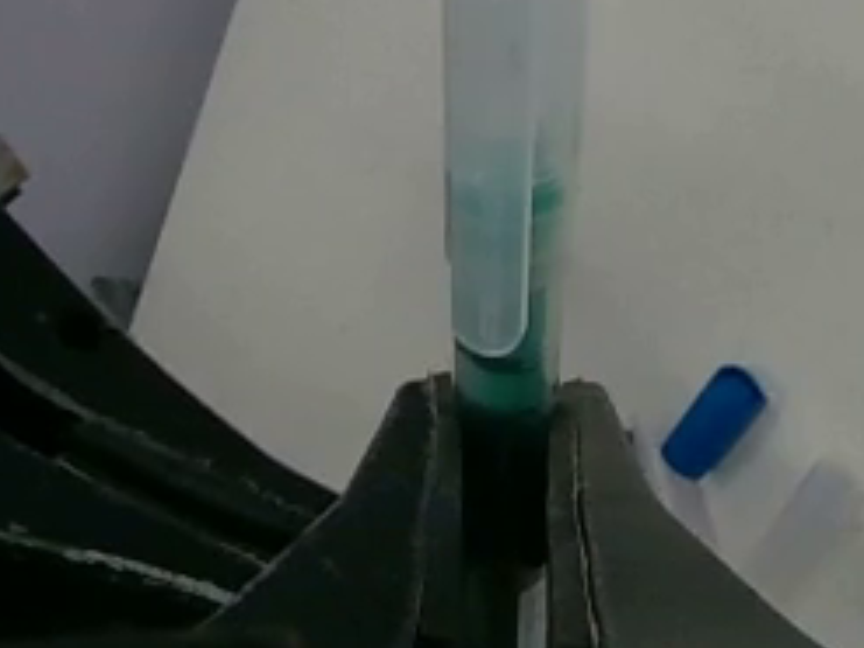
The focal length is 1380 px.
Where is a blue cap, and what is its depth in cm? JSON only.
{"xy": [711, 425], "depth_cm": 37.5}
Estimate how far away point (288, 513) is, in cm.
17.1
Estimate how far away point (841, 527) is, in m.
0.35
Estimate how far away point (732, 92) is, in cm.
40.7
